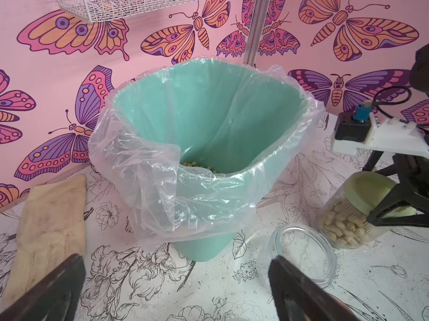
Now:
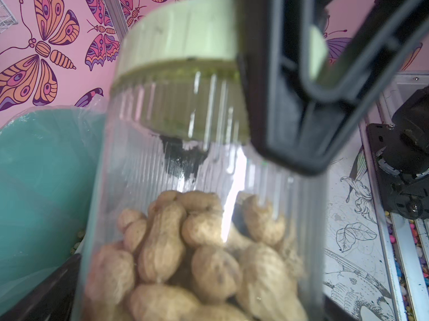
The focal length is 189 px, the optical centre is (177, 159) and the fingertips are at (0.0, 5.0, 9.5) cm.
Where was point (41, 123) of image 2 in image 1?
[209, 70]
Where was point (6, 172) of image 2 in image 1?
[173, 92]
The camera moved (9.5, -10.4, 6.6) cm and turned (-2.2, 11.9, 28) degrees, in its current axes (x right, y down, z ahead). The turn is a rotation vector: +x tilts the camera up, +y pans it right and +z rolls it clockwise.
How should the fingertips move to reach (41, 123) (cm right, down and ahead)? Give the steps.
Same point in image 1: (209, 70)
Lens distortion: small
Without the rotation = (209, 70) rotated by (2.2, -11.9, -28) degrees = (123, 65)
Shift in x = 123 - 41 = 82 px
Pixels from centre = 123 - 177 = -54 px
Depth = (focal length * move right - pixels from centre * move ahead) / shift = (189 * 9.5 - (-54) * 6.6) / 82 = (1795.5 - (-356.4)) / 82 = 2151.9 / 82 = 26.2 cm
Right of the camera ≈ -18.8 cm
Down from the camera ≈ -4.7 cm
From the fingertips = (right, down, depth) - fingertips = (-18.8, -4.7, 26.2) - (0.0, 5.0, 9.5) = (-18.8, -9.7, 16.7) cm
If I closed now, would that point be between the fingertips? no
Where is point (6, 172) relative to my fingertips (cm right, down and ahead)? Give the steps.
Same point in image 1: (173, 92)
Lens distortion: small
Without the rotation = (173, 92) rotated by (2.2, -11.9, -28) degrees = (99, 101)
Shift in x = 99 - 6 = 93 px
Pixels from centre = 99 - 177 = -78 px
Depth = (focal length * move right - pixels from centre * move ahead) / shift = (189 * 9.5 - (-78) * 6.6) / 93 = (1795.5 - (-514.8)) / 93 = 2310.3 / 93 = 24.8 cm
Right of the camera = (x - centre x) * depth / focal length = (6 - 177) * 24.8 / 189 = -22.4 cm
Down from the camera = (y - centre y) * depth / focal length = (172 - 159) * 24.8 / 189 = 1.7 cm
From the fingertips = (right, down, depth) - fingertips = (-22.4, 1.7, 24.8) - (0.0, 5.0, 9.5) = (-22.4, -3.3, 15.3) cm
If I closed now, would that point be between the fingertips? no
